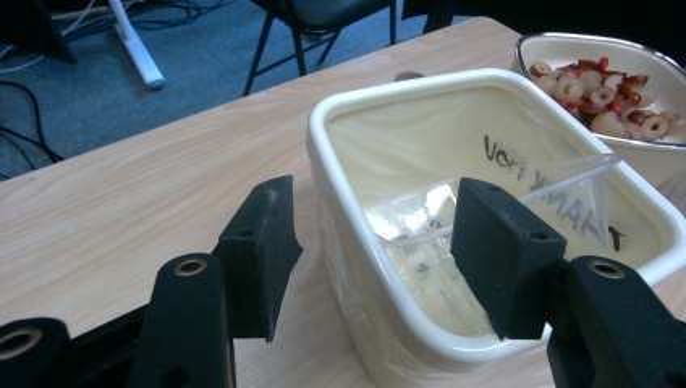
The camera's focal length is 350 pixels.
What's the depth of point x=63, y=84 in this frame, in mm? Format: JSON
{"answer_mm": 1364}
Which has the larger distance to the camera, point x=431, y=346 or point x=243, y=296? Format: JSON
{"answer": "point x=431, y=346"}
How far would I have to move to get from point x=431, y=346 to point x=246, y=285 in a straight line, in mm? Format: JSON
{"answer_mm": 84}
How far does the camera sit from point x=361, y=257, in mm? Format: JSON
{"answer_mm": 151}
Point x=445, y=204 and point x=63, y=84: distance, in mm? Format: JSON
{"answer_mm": 1645}
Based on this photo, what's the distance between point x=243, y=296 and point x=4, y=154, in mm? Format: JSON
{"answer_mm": 1533}
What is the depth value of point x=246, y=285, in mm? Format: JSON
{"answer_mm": 76}
